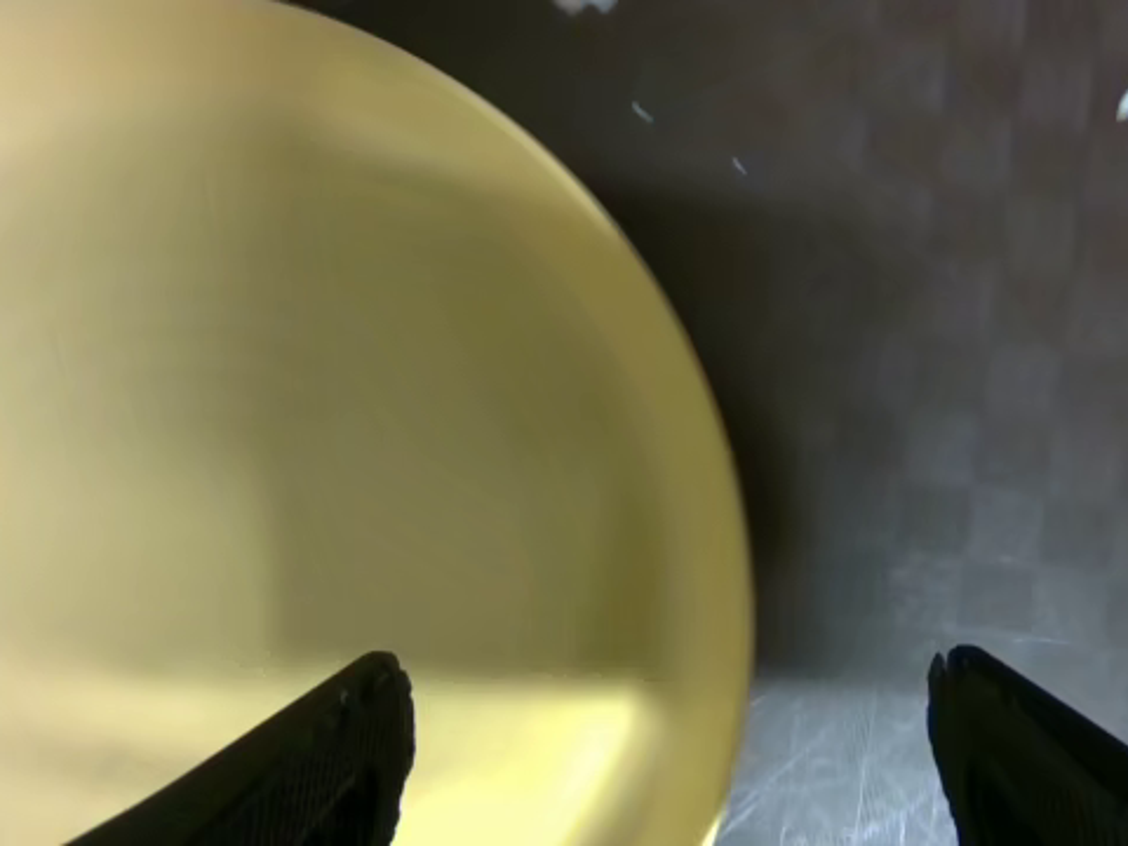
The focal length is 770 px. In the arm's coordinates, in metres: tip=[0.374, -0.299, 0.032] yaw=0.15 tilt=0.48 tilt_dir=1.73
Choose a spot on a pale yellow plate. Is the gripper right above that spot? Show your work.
Pale yellow plate: pixel (313, 433)
Going straight down, the gripper lands at: (655, 630)
Offset right in the image ~ -0.060 m
Offset up in the image ~ 0.033 m
Image right, in the arm's axes = (cos(yaw), sin(yaw)) = (cos(0.15), sin(0.15)) = (0.989, 0.149)
Image up, in the arm's axes = (-sin(yaw), cos(yaw)) = (-0.149, 0.989)
Move = offset right * image right + offset up * image up = -0.060 * (0.989, 0.149) + 0.033 * (-0.149, 0.989) = (-0.064, 0.024) m
Target = tip + move = (0.374, -0.299) + (-0.064, 0.024) = (0.310, -0.275) m
Length of the move = sqrt((-0.064)**2 + 0.024**2) = 0.068 m
Lined up (within 0.02 m)? 0.068 >= 0.02, so no
